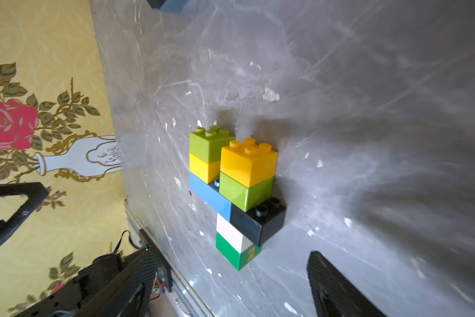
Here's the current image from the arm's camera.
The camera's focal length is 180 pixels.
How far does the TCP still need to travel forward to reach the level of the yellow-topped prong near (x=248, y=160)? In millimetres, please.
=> Something like 45 millimetres.
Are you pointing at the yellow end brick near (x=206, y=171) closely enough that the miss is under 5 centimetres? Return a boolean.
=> True
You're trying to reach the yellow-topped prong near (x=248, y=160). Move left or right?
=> Right for the yellow-topped prong near (x=248, y=160).
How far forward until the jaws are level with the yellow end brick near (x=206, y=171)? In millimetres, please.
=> Roughly 75 millimetres ahead of the tips.
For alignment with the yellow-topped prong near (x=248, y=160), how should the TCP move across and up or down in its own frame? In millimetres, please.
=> Shift 13 millimetres right and 33 millimetres up.
